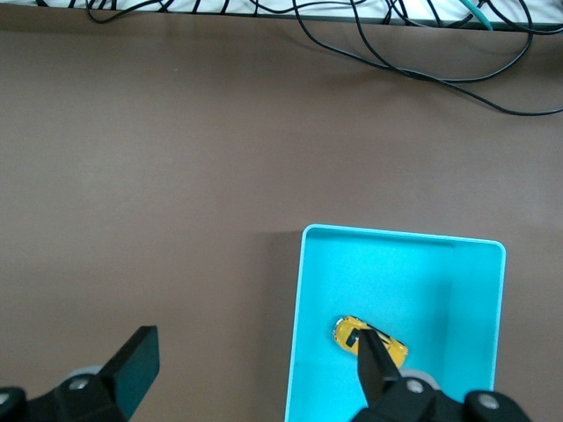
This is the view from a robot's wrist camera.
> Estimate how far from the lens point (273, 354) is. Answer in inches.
Somewhere near 19.6 inches.
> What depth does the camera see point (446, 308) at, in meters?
Approximately 0.488 meters.
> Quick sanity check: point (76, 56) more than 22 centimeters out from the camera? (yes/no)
yes
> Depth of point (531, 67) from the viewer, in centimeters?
50.8 centimeters.
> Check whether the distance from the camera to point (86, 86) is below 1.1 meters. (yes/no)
yes
